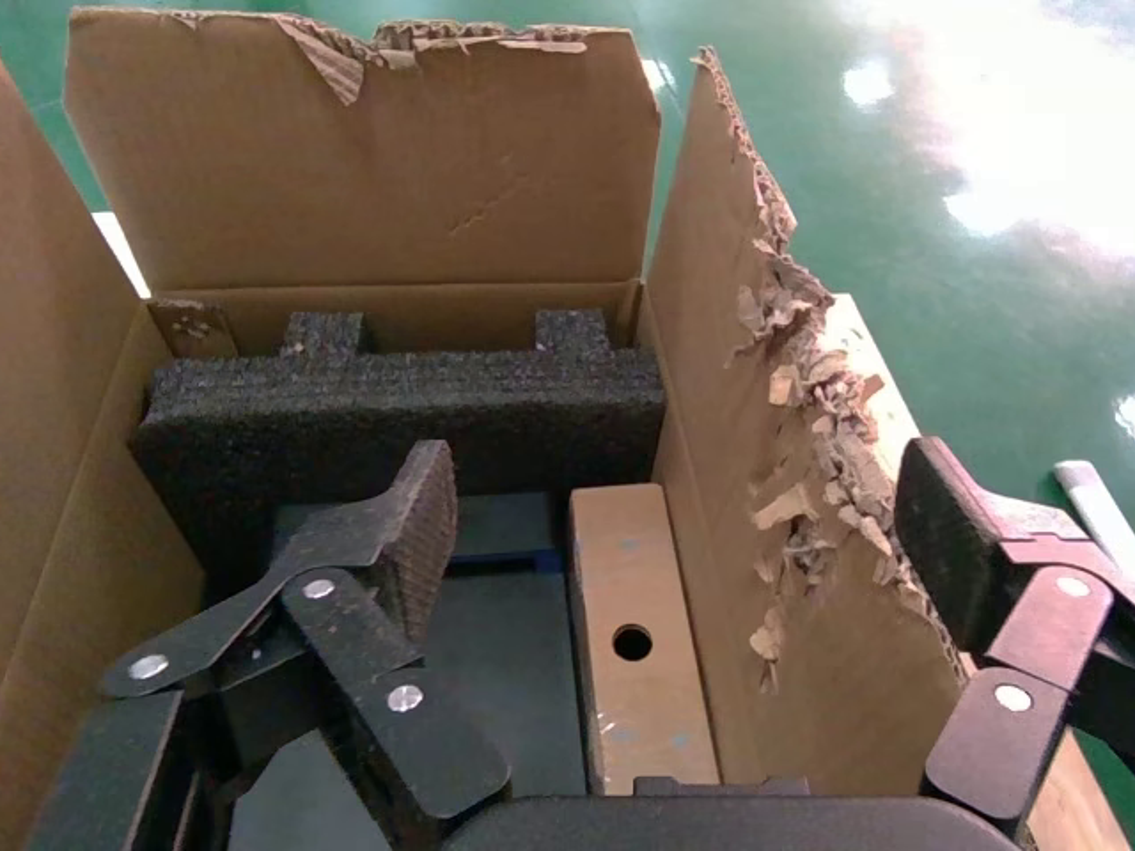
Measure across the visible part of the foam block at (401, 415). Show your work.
Real size ≈ 27.7 cm
Edge pixels: (152, 483), (644, 351)
Size in the image = sqrt((644 - 152)^2 + (483 - 351)^2) = 509 px
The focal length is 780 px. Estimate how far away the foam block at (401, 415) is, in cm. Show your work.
Depth = focal length * real size / size in the image = 780 * 27.7 / 509 = 42.4 cm
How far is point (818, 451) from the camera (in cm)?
25.8
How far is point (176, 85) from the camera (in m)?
0.35
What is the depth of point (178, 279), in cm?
42.7
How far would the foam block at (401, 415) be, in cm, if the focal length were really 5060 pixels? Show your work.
Depth = focal length * real size / size in the image = 5060 * 27.7 / 509 = 275.4 cm
